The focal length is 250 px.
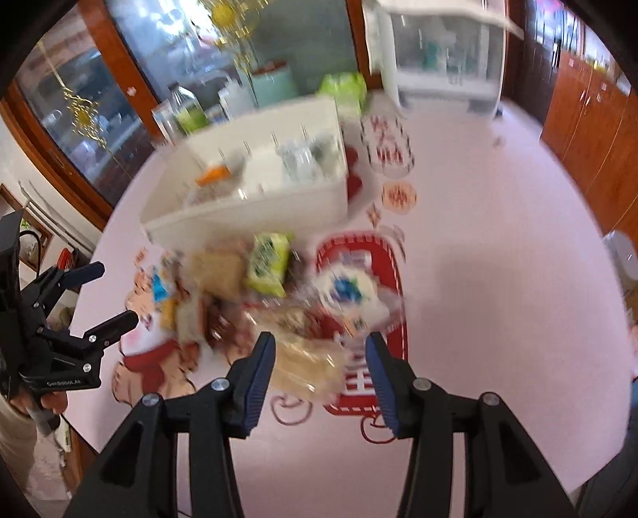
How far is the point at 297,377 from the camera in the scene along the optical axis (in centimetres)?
18.9

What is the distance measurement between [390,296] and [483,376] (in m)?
0.134

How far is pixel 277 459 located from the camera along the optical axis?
0.192 meters

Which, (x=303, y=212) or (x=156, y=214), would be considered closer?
(x=303, y=212)

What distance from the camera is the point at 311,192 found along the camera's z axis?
236 millimetres

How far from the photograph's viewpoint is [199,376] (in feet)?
0.813

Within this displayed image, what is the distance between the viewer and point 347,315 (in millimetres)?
209

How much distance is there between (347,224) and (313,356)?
17.6 cm

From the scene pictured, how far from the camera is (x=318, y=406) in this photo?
0.213 m

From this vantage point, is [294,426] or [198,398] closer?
[198,398]

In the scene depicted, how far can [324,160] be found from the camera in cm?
29.7

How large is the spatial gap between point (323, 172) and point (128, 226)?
474 millimetres

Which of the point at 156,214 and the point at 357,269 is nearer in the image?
the point at 357,269

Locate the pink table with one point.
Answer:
[499, 239]

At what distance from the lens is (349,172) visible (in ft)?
1.143

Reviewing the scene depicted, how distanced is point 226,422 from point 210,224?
0.266m

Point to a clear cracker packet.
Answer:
(307, 367)

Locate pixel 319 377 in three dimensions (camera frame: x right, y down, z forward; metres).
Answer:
(0.000, 0.084, 0.186)

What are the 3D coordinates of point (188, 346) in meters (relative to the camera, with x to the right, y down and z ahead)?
(-0.167, 0.092, 0.268)
